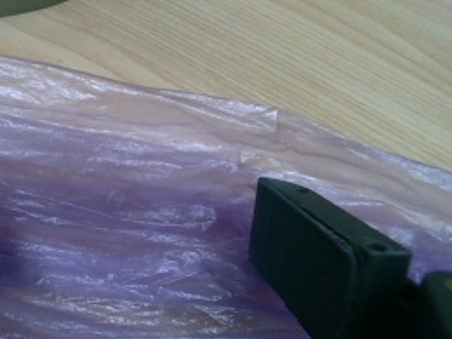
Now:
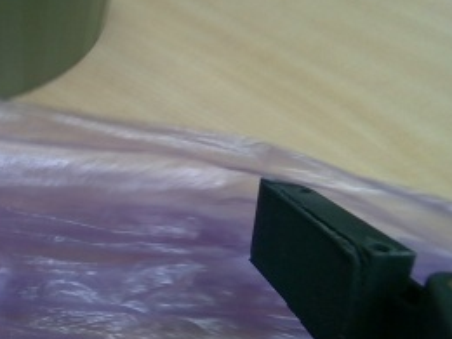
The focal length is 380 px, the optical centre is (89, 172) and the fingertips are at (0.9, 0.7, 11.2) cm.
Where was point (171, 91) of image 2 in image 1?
[204, 2]
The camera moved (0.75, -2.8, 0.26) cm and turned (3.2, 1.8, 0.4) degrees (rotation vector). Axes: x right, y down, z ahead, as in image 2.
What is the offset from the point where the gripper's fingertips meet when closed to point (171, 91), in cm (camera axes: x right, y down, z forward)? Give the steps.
In image 1: (204, 2)
Lens distortion: small
Corrected for the turn = (204, 2) rotated by (-3.2, -1.8, -0.4) degrees = (188, 28)
Parallax in y = 28 - 91 = -63 px
Pixels from centre = 28 - 172 = -144 px
Depth = (focal length × move down - pixels from centre × move ahead) / parallax = (380 × (-2.8) - (-144) × 0.26) / (-63) = (-1064 - (-37.44)) / (-63) = -1026.56 / (-63) = 16.3 cm
Right of the camera = (x - centre x) × depth / focal length = (171 - 89) × 16.3 / 380 = 3.5 cm
Down from the camera = (y - centre y) × depth / focal length = (91 - 172) × 16.3 / 380 = -3.5 cm
From the fingertips = (right, down, depth) - fingertips = (3.5, -3.5, 16.3) - (0.9, 0.7, 11.2) = (2.6, -4.2, 5.1) cm
Is that point where the fingertips would close? no
